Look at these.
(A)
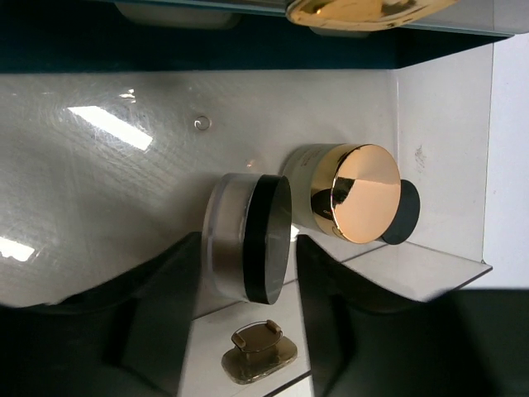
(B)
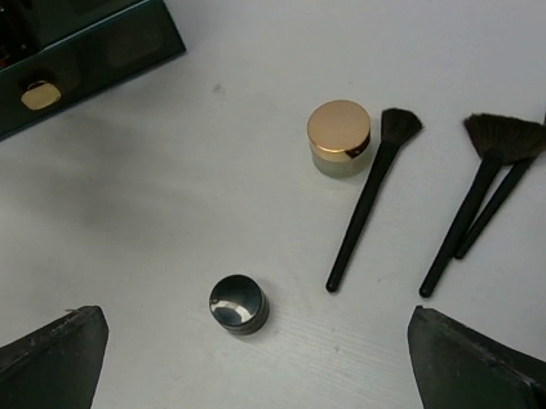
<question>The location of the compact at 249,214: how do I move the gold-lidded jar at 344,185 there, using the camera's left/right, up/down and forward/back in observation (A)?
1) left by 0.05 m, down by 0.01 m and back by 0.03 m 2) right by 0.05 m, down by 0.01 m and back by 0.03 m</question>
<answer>1</answer>
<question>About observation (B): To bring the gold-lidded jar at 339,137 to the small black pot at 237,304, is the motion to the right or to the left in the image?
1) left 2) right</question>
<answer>1</answer>
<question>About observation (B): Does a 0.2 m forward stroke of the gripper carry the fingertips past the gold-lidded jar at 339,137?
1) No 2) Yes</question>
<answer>1</answer>
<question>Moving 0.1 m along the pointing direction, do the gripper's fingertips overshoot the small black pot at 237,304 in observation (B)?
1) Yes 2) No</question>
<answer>2</answer>
